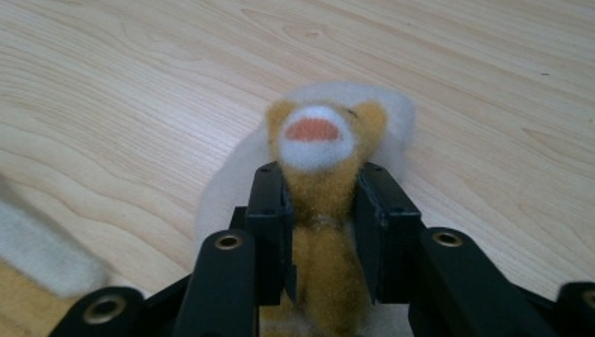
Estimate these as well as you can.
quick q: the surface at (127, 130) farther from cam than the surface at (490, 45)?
Nope.
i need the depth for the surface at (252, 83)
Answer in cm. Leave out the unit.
22.4
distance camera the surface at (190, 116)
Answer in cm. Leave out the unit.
20.8
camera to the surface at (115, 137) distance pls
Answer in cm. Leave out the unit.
19.9
